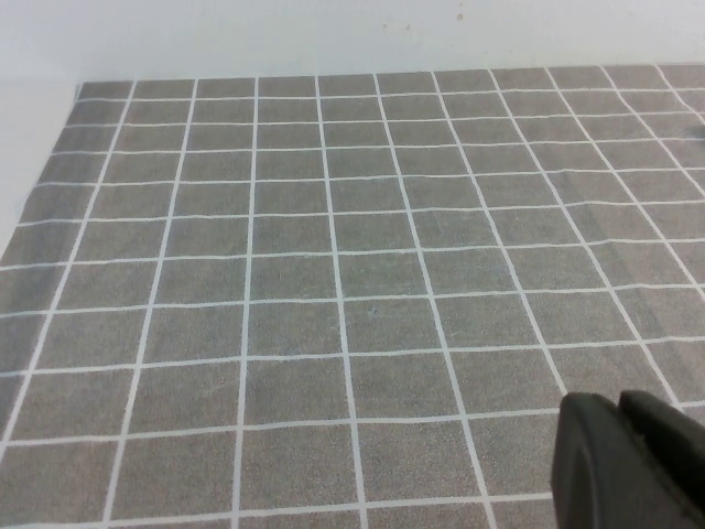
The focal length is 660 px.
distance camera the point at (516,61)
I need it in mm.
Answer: The point at (516,61) sits about 581 millimeters away.
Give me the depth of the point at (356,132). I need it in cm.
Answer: It's roughly 49.9 centimeters from the lens.
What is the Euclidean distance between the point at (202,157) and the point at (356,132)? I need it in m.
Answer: It's about 0.116 meters.
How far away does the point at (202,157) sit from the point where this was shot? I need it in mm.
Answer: Approximately 472 millimeters.
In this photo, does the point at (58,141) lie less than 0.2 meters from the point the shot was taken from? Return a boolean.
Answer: false
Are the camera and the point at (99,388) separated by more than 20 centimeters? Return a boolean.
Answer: true
